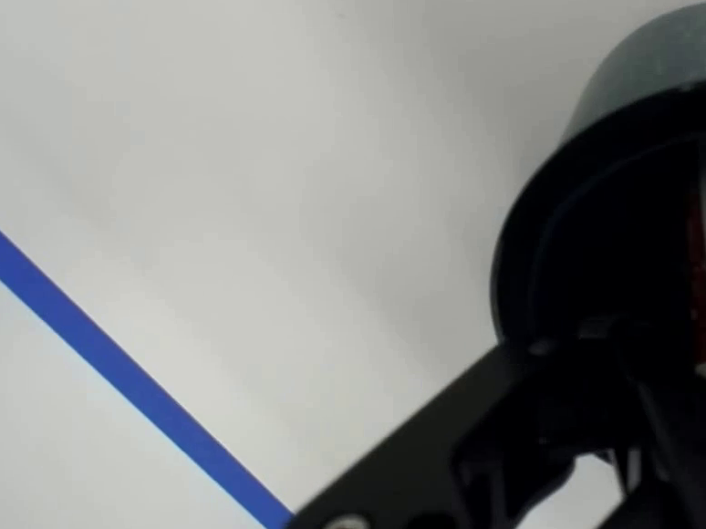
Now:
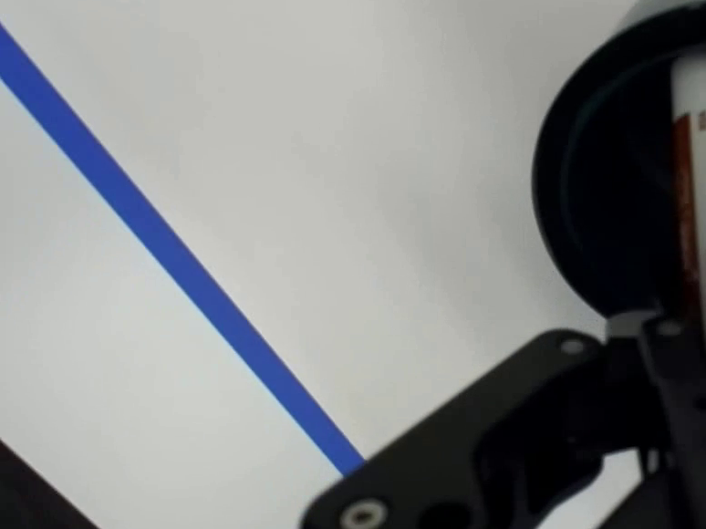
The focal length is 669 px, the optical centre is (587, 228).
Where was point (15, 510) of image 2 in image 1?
out of view
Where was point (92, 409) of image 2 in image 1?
[31, 513]
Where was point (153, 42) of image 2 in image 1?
[48, 120]
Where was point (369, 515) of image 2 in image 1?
on the gripper
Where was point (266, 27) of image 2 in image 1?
[177, 98]
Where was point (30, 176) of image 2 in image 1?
out of view
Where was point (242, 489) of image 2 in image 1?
out of view
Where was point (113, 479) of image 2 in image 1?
out of view
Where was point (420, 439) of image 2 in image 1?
on the gripper
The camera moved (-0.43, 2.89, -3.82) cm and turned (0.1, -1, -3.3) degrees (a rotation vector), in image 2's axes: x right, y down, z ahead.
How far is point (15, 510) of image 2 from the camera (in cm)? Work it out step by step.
Match in image 1: out of view, so can't triangulate
Depth ≈ 48.4 cm
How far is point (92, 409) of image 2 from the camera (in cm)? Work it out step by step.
Match in image 1: (31, 513)
Lens distortion: small
Corrected for the turn = (31, 513) rotated by (-0.1, 1, 3.3) degrees = (35, 479)
Disparity in y = 479 - 409 = 70 px
Pixels from centre = 479 - 228 = 251 px
Depth = (focal length · move down - pixels from centre · move ahead) / disparity = (669 · 2.89 - 251 · (-3.82)) / 70 = (1933.41 - (-958.82)) / 70 = 2892.23 / 70 = 41.3 cm
